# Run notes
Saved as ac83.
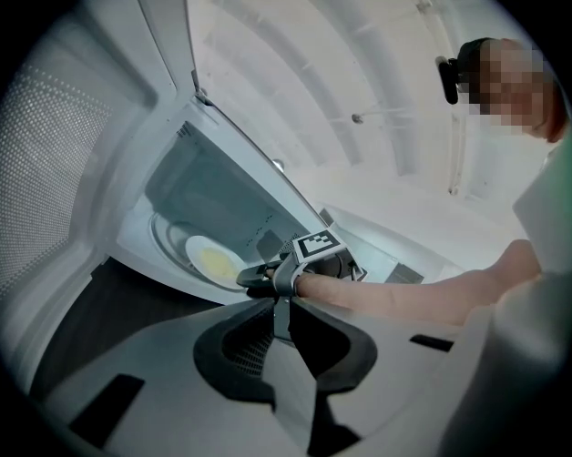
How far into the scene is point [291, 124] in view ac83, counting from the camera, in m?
about 3.82 meters

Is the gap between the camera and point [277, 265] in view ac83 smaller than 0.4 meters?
yes

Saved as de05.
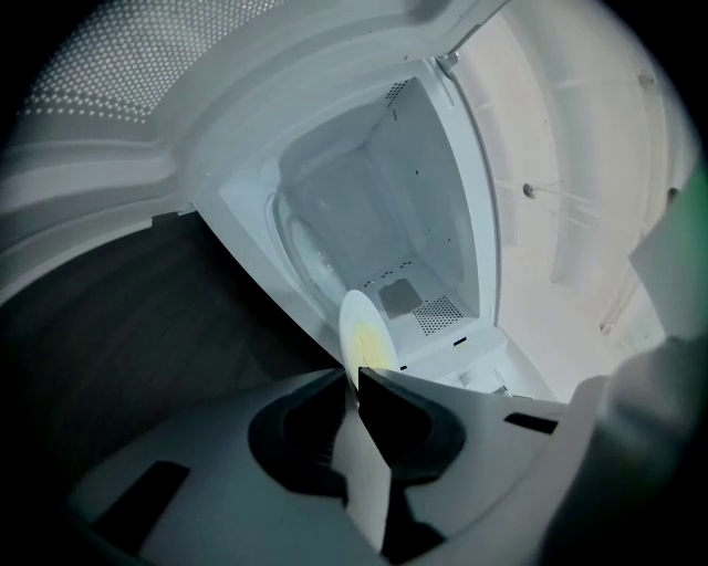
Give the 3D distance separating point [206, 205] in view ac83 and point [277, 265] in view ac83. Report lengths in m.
about 0.31 meters

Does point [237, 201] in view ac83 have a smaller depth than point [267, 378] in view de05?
no

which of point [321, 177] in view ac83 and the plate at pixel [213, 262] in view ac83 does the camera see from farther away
point [321, 177] in view ac83

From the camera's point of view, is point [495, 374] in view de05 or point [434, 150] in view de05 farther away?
point [495, 374] in view de05

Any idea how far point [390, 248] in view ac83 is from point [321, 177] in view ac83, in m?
about 3.20 meters

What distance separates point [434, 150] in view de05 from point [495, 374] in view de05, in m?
about 0.35 meters

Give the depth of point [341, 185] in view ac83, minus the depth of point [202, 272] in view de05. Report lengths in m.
3.68 meters

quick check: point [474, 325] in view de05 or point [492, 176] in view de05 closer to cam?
point [492, 176] in view de05

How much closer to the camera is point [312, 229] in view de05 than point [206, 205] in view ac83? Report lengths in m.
0.07 meters

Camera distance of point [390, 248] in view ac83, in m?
about 3.56 meters

